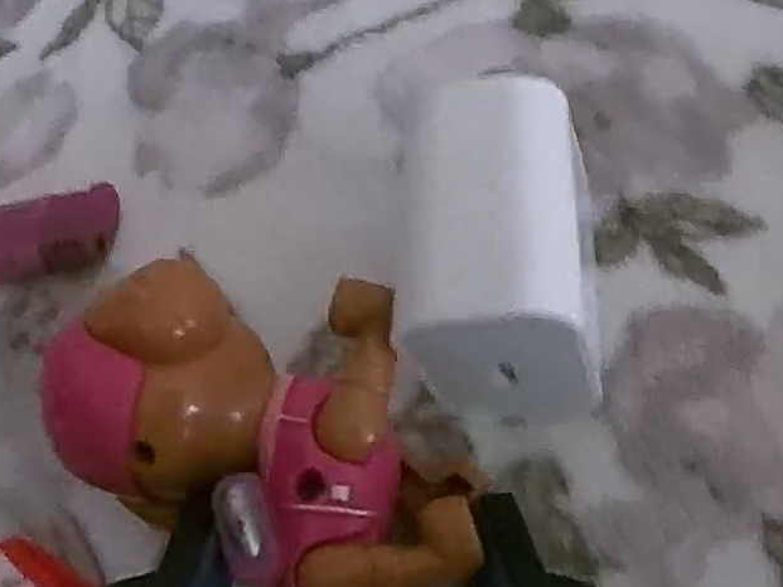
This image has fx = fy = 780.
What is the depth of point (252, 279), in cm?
16.0
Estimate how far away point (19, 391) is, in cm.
16.3
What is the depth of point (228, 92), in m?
0.186
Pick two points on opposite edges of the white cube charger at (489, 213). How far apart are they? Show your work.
Actual size ≈ 5.5 cm
Endpoints: (480, 78), (503, 418)
Apparent size = √((503 - 480)² + (418 - 78)²) = 341 px
